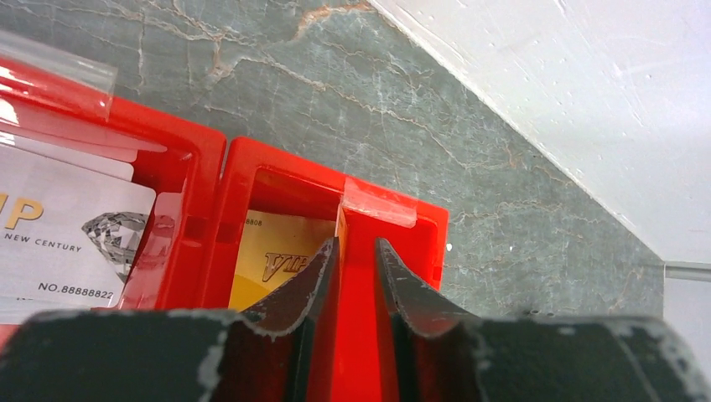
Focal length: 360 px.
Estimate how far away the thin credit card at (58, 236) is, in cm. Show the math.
True span ~ 5.3 cm
Opposite edges: (40, 299), (79, 168)
Span in the image = sqrt((79 - 40)**2 + (299 - 168)**2) = 137 px
Distance = focal length * true span / span in the image = 360 * 5.3 / 137 = 13.9 cm
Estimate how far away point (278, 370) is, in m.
0.05
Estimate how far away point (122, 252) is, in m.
0.16
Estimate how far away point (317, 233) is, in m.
0.22
